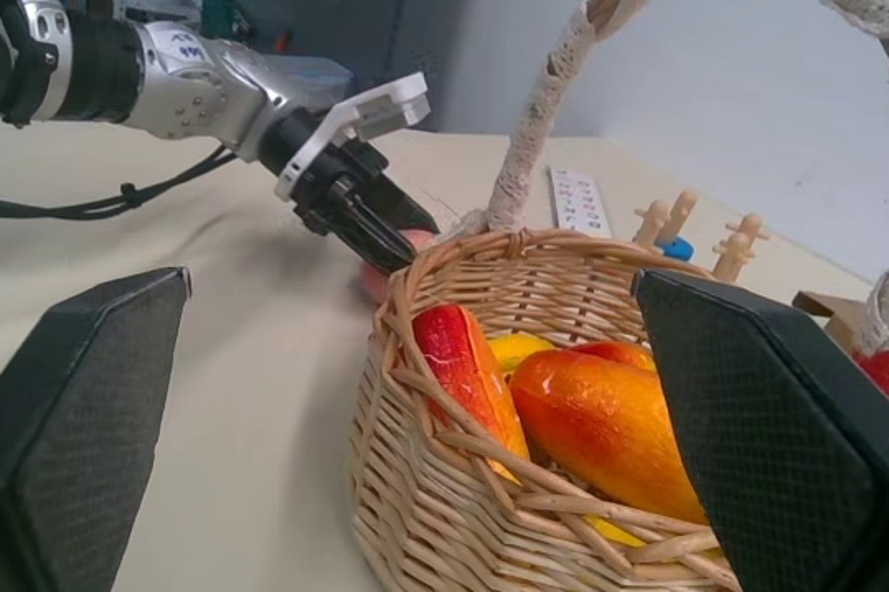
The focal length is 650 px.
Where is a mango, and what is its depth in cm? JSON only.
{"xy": [594, 411], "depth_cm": 24.4}
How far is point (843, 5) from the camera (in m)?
0.19
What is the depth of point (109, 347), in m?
0.07
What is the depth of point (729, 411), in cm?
7.5
